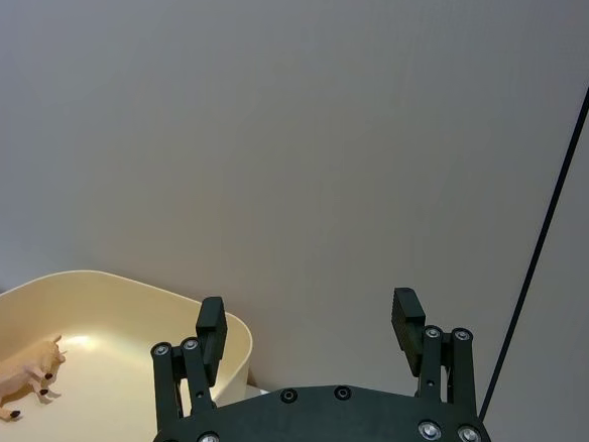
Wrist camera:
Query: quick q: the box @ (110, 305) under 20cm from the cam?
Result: No
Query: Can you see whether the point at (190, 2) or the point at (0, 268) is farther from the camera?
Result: The point at (0, 268)
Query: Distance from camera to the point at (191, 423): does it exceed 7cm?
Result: Yes
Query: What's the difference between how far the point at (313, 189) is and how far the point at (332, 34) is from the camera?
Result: 4.7cm
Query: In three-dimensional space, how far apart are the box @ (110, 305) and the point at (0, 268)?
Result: 20.4cm
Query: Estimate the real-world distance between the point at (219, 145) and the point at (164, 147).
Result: 5.8cm
